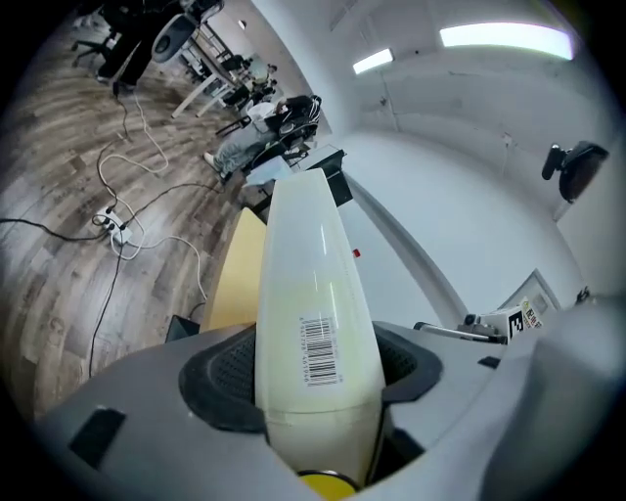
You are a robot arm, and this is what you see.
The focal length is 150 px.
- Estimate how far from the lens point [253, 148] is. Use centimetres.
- Looks like 144.9 centimetres.
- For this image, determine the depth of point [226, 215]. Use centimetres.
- 138.2 centimetres.
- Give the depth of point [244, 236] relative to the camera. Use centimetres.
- The camera is 34.2 centimetres from point [244, 236].
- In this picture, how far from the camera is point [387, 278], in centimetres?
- Depth: 120.6 centimetres.
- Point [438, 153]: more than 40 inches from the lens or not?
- yes
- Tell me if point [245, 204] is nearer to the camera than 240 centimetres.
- yes
